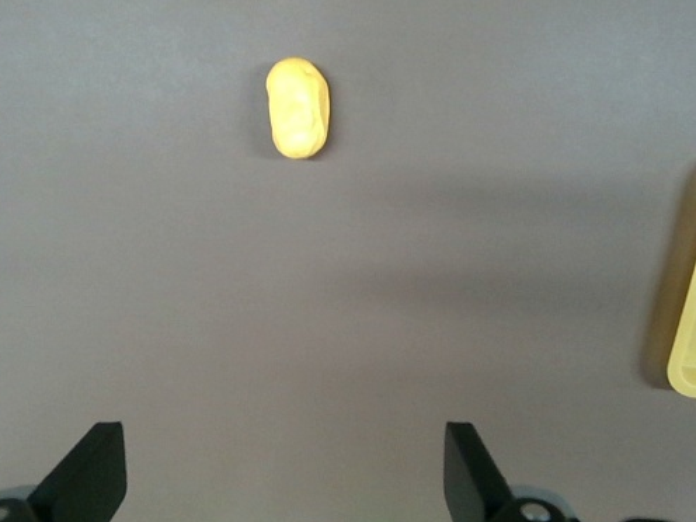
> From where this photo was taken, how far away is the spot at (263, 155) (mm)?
I'd estimate 549 mm.
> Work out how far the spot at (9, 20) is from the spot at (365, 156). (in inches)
Approximately 14.8 in.
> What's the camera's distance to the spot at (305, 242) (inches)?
22.5 in or so.
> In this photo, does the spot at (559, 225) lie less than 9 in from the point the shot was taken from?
no
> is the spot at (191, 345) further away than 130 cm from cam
no
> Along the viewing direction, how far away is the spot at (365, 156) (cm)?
Roughly 55.1 cm.
